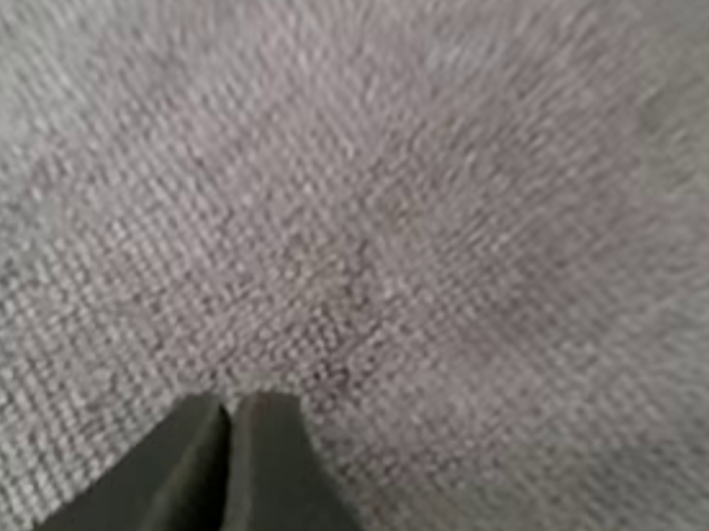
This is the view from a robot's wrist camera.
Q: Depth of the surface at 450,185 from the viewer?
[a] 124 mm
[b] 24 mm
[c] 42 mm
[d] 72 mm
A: a
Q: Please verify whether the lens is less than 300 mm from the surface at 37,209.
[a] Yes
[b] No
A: a
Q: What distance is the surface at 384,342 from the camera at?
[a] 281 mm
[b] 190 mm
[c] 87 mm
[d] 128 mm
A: d
